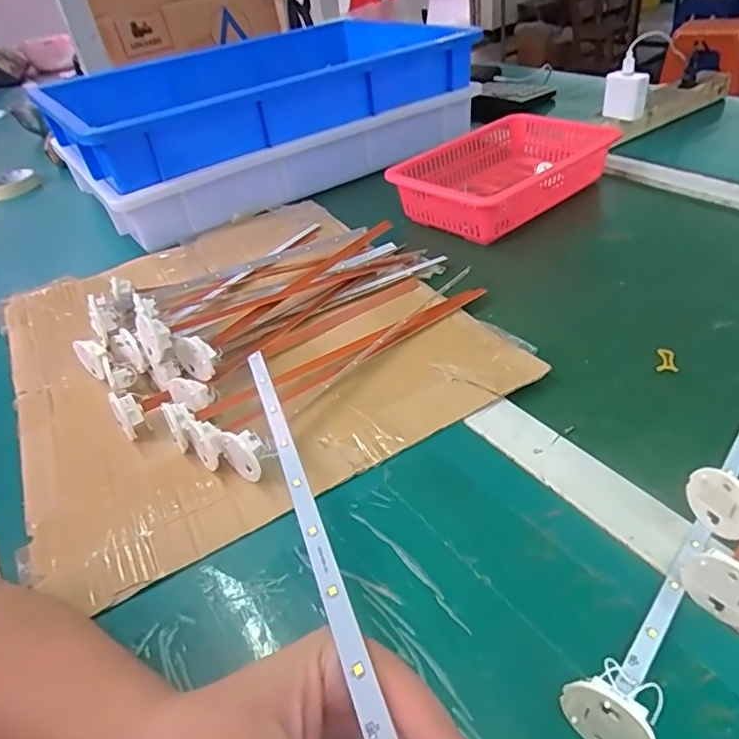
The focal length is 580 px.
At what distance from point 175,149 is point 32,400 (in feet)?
1.12

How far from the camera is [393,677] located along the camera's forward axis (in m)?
0.19

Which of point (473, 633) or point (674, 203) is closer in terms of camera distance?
point (473, 633)

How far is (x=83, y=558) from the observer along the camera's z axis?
371 millimetres

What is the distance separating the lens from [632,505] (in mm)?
339

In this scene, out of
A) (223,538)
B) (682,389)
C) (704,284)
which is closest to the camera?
(223,538)

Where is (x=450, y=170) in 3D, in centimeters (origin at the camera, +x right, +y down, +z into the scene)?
(10.4, -25.5, 73.6)

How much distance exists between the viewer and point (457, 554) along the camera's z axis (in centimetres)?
33.1

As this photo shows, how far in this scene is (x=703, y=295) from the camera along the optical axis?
0.50 metres

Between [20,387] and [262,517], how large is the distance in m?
0.31

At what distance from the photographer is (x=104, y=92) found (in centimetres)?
94.7

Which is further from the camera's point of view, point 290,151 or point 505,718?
point 290,151

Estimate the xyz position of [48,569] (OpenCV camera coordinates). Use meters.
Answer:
(-0.204, 0.128, 0.373)

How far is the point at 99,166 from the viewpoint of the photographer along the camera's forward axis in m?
0.68

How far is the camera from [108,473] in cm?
43.4

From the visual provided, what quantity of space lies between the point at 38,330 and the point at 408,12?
100.7 centimetres

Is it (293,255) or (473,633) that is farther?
(293,255)

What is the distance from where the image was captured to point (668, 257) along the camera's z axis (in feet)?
1.83

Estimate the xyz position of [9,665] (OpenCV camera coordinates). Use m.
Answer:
(-0.158, 0.130, 0.257)

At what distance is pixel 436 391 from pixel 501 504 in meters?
0.11

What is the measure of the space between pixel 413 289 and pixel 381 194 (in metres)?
0.34

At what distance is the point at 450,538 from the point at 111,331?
0.34 metres

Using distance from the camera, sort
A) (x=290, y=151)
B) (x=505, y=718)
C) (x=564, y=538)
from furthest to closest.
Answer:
(x=290, y=151), (x=564, y=538), (x=505, y=718)
